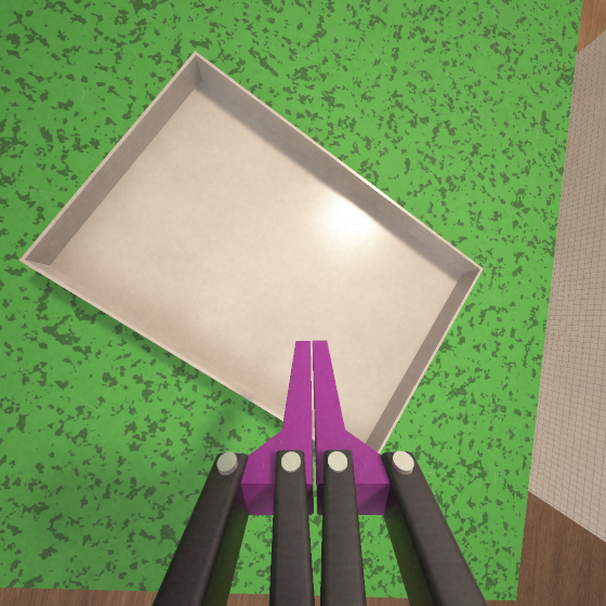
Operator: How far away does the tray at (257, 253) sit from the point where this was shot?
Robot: Estimated at 20.2 cm.
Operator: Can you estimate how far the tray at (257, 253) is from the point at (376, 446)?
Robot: Roughly 17.7 cm.
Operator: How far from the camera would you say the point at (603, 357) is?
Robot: It's roughly 38.6 cm from the lens.
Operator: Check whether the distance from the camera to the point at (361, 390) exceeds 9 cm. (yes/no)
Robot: yes
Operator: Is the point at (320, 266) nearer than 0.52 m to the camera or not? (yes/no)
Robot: yes
